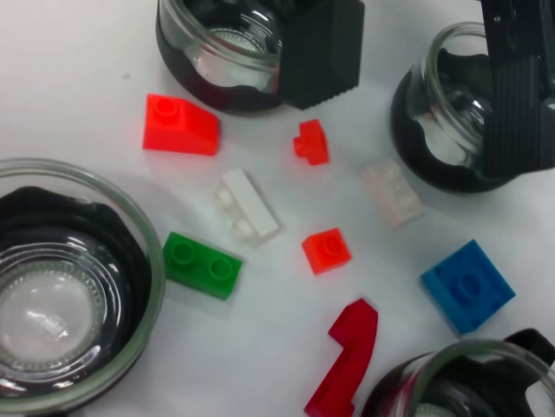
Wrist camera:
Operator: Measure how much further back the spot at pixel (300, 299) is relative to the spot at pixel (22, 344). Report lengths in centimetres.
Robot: about 4 centimetres
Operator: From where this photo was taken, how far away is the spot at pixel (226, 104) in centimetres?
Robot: about 23 centimetres
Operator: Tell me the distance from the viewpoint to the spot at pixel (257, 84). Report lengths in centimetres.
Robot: about 22 centimetres
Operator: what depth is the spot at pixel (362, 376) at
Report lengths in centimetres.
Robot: about 20 centimetres
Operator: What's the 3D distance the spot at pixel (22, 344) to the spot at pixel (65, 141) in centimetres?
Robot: about 8 centimetres
